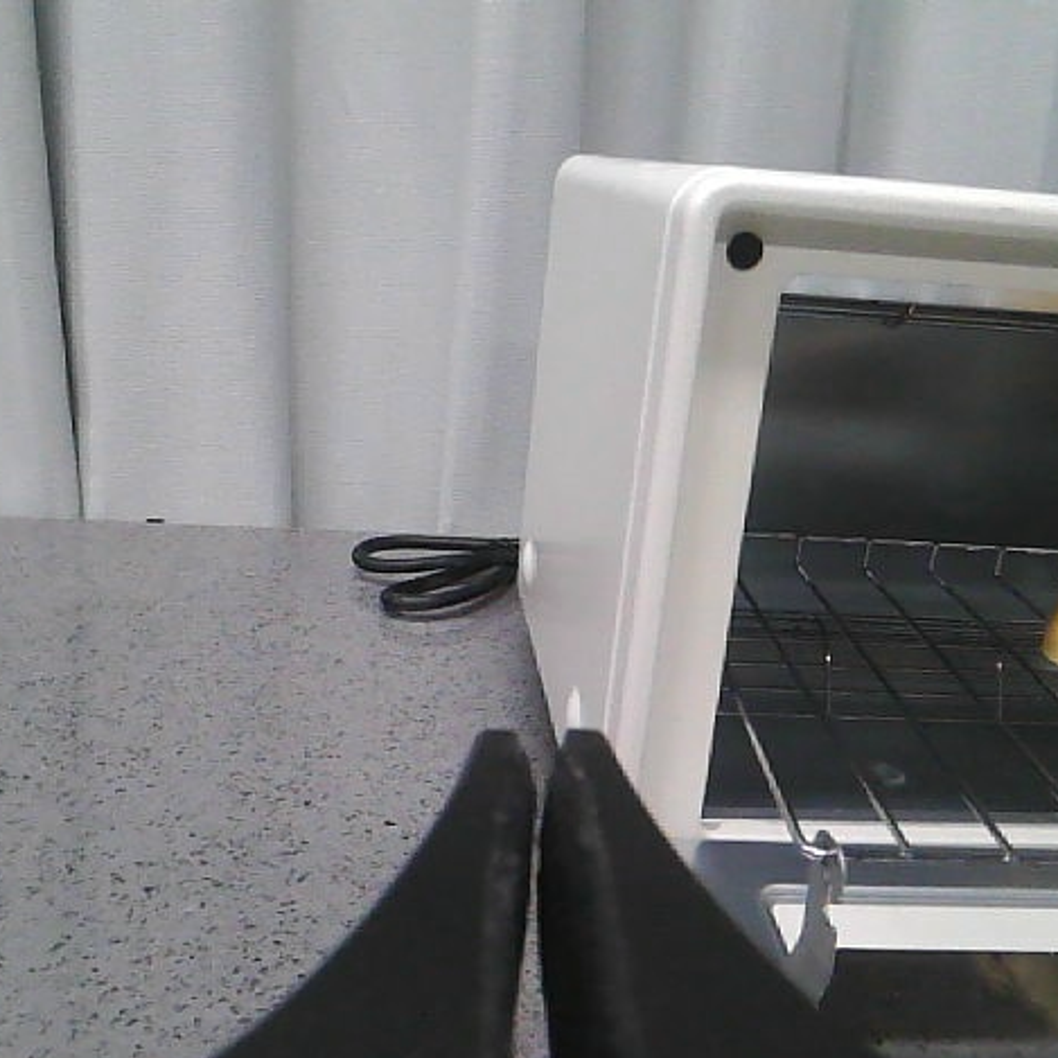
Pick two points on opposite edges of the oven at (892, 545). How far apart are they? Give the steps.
Physical span: about 17.0 cm
Edges: (892, 183), (892, 948)
Span in the image = 948 - 183 = 765 px
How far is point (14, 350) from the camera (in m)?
0.560
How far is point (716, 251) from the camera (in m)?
0.234
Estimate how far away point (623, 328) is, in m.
0.276
